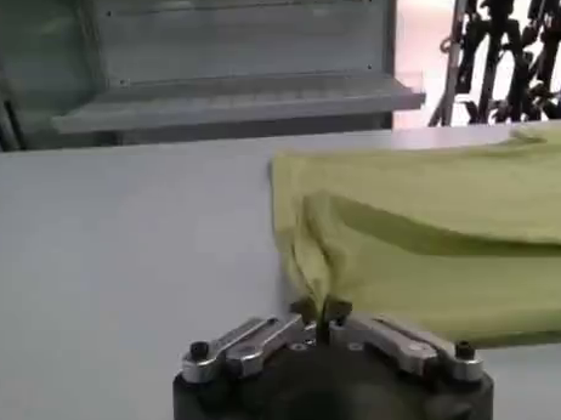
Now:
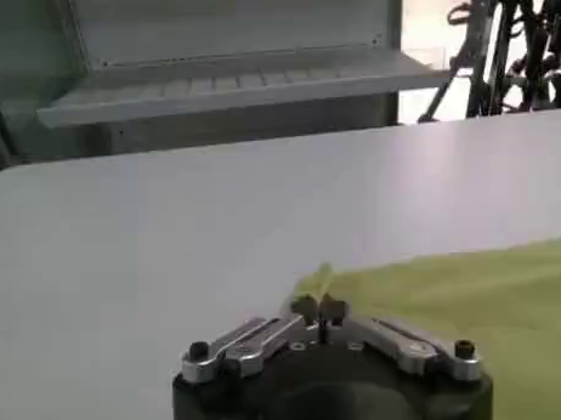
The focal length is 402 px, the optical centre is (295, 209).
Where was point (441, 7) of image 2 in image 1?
[437, 37]
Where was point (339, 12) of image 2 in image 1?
[336, 40]
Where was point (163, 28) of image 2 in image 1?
[174, 53]
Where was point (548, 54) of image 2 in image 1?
[536, 81]
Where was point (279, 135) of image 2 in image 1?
hidden
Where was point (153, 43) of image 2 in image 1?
[165, 65]
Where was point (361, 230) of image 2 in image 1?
[235, 209]
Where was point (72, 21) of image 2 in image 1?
[95, 45]
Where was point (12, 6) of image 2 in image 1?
[40, 32]
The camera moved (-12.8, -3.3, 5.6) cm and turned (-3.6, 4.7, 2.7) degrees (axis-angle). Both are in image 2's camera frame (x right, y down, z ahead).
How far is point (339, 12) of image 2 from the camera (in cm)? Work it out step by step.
Same point in image 1: (336, 40)
Lens distortion: small
Corrected for the turn = (336, 40) rotated by (3.6, -4.7, -2.7) degrees = (295, 9)
Disparity in x = 295 - 339 = -44 px
Pixels from centre = 295 - 295 = 0 px
Depth = (focal length * move right - pixels from centre * move ahead) / disparity = (402 * (-12.8) - 0 * 5.6) / (-44) = (-5145.6 - 0) / (-44) = -5145.6 / (-44) = 116.9 cm
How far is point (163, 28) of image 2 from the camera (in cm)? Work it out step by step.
Same point in image 1: (174, 53)
Lens distortion: small
Corrected for the turn = (174, 53) rotated by (3.6, -4.7, -2.7) degrees = (125, 25)
Disparity in x = 125 - 163 = -38 px
Pixels from centre = 125 - 295 = -170 px
Depth = (focal length * move right - pixels from centre * move ahead) / disparity = (402 * (-12.8) - (-170) * 5.6) / (-38) = (-5145.6 - (-952)) / (-38) = -4193.6 / (-38) = 110.4 cm
